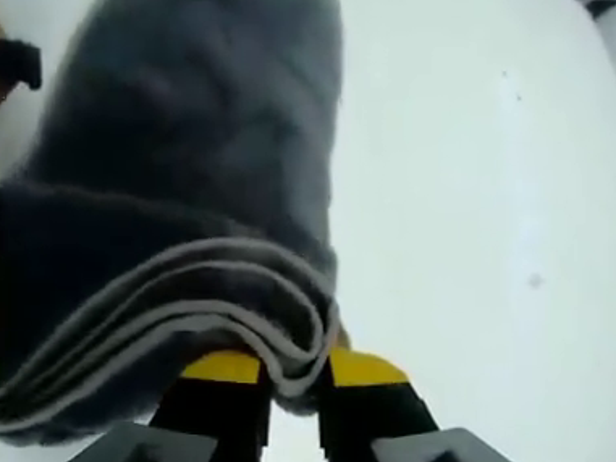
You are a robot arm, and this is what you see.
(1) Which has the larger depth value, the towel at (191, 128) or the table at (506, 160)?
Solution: The table.
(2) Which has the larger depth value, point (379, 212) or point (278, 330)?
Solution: Point (379, 212).
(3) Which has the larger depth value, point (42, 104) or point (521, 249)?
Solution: Point (521, 249).
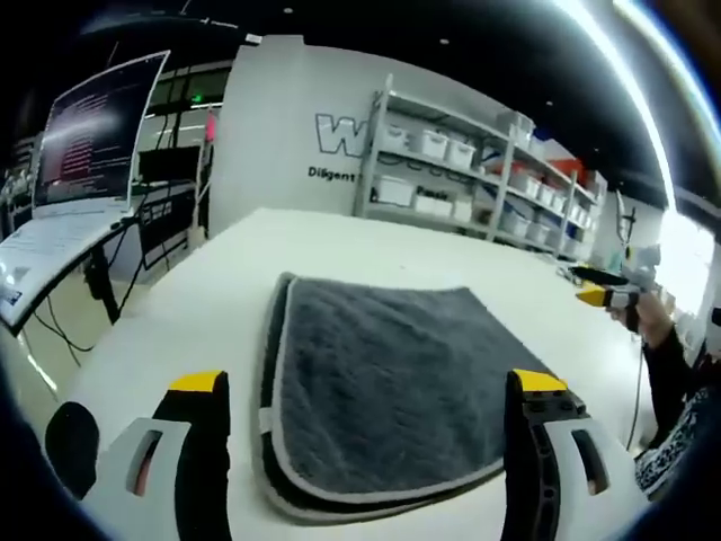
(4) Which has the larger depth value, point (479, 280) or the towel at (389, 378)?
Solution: Point (479, 280).
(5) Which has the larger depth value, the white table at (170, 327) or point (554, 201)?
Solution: Point (554, 201).
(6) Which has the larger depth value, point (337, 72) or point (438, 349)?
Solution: Point (337, 72).
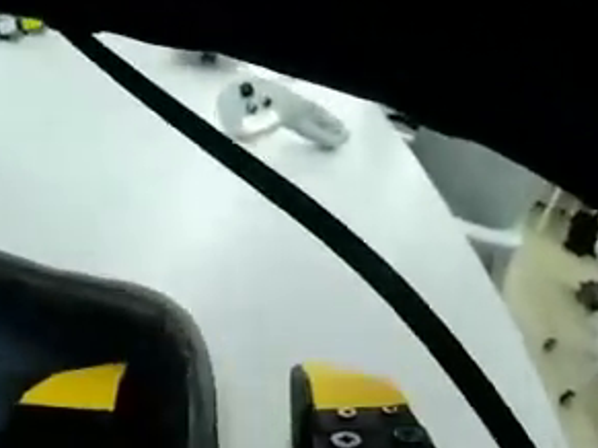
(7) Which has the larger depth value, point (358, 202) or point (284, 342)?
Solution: Point (358, 202).
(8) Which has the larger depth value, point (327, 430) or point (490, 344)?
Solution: Point (490, 344).
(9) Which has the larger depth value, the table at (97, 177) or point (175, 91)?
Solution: Point (175, 91).
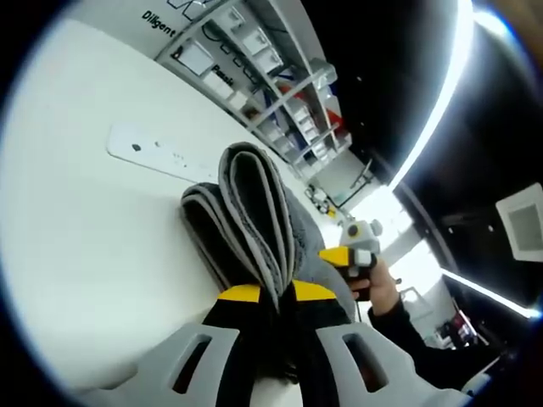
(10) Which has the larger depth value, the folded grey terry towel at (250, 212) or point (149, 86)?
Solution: Point (149, 86).
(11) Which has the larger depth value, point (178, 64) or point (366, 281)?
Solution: Point (178, 64).
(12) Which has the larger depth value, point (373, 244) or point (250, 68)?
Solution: Point (250, 68).
